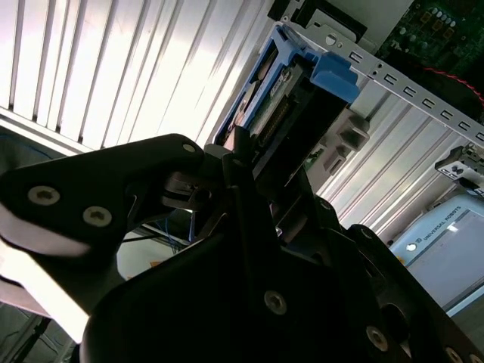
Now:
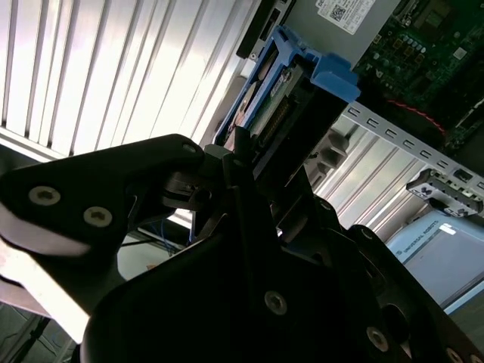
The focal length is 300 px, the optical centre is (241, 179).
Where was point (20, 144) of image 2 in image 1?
[26, 128]
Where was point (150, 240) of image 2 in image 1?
[154, 236]
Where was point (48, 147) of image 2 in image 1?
[57, 131]
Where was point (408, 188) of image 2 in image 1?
[437, 168]
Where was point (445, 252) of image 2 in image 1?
[466, 240]
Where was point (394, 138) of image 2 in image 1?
[431, 109]
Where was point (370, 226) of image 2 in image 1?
[388, 213]
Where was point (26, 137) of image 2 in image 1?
[34, 121]
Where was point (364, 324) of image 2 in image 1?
on the gripper
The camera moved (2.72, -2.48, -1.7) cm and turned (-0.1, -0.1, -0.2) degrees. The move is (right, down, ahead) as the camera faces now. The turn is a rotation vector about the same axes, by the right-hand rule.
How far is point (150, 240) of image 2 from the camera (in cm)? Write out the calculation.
In image 1: (154, 236)
Lens distortion: small
Without the rotation = (154, 236) rotated by (0.1, 0.1, 0.2) degrees = (154, 235)
Shift in y = 235 - 240 = -5 px, too small to triangulate
Estimated depth ≈ 150.6 cm
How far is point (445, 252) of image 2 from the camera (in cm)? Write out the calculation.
In image 1: (466, 240)
Lens distortion: small
Without the rotation = (466, 240) rotated by (0.1, 0.1, 0.2) degrees = (467, 240)
Shift in x = 467 - 445 = 22 px
Pixels from centre = 467 - 241 = 226 px
Depth = (focal length · move right - pixels from centre · move ahead) / shift = (300 · 2.72 - 226 · (-1.7)) / 22 = (816 - (-384.2)) / 22 = 1200.2 / 22 = 54.6 cm
